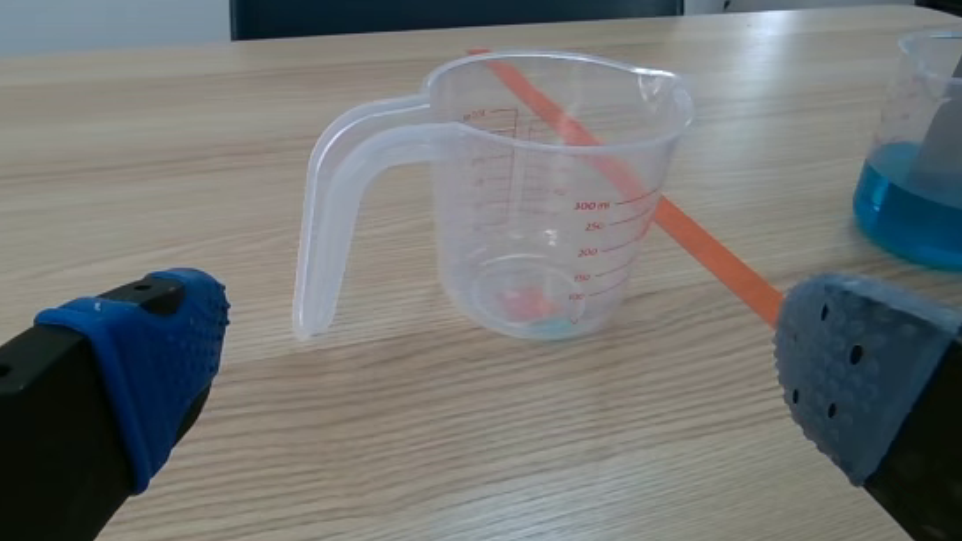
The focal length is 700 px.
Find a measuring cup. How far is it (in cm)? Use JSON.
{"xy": [545, 184], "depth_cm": 21.5}
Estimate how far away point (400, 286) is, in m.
0.30
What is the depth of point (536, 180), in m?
0.21
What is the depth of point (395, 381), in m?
0.25
